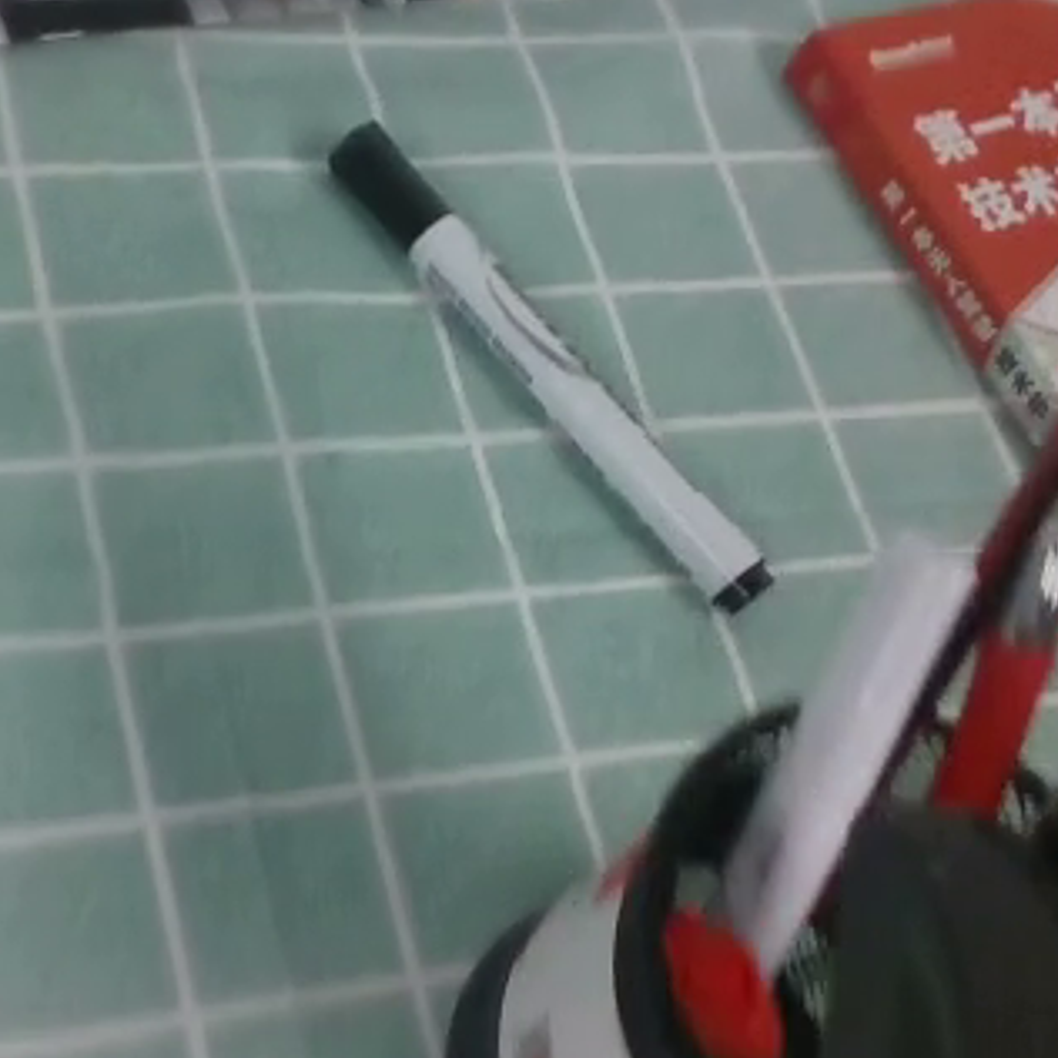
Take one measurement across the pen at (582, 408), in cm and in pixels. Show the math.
Real span ≈ 14.8 cm
Edge pixels: (343, 142), (752, 598)
Span in pixels = √((752 - 343)² + (598 - 142)²) = 613 px
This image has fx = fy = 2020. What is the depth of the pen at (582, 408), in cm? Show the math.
Depth = focal length · real span / span in pixels = 2020 · 14.8 / 613 = 48.8 cm
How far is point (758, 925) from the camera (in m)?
0.336
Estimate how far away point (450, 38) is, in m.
0.538
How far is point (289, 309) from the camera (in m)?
0.481
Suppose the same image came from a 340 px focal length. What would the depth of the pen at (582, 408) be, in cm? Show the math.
Depth = focal length · real span / span in pixels = 340 · 14.8 / 613 = 8.2 cm
